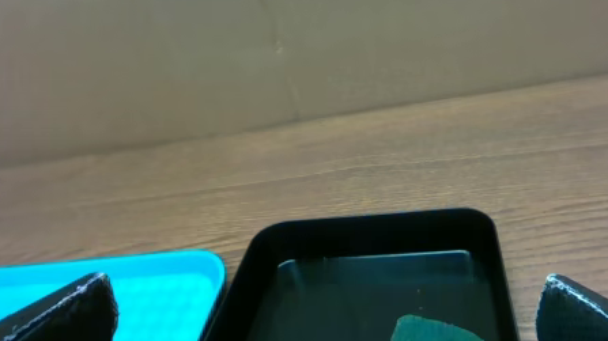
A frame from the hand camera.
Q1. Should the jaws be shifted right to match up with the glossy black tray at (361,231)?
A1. yes

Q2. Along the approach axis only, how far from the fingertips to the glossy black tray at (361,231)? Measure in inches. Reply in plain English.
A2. The glossy black tray at (361,231) lies ahead of the gripper tips, along the gripper axis, by 8.7 in.

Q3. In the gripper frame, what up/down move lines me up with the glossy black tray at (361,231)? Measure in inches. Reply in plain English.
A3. The up/down offset of the glossy black tray at (361,231) from the tool axis, in the end effector's frame, is 5.8 in down.

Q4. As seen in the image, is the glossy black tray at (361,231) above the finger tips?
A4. Yes.

